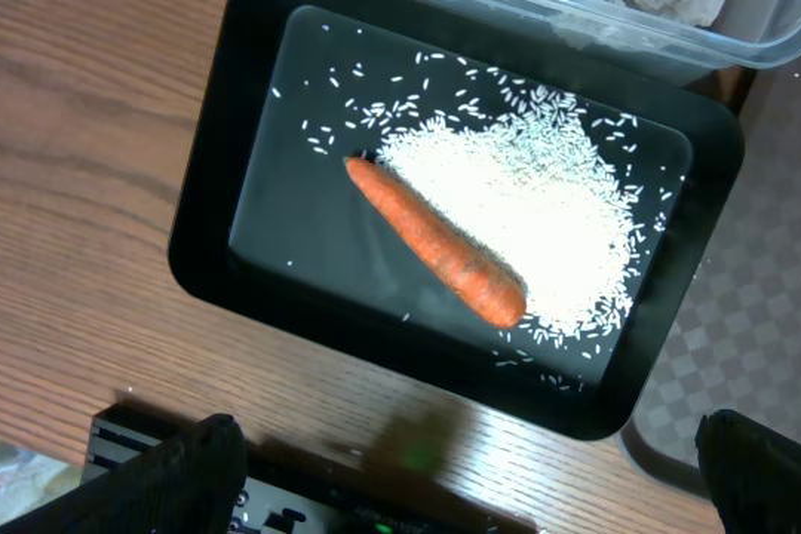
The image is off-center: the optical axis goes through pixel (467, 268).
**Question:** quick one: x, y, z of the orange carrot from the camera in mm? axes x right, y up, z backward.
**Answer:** [8, -9, -267]

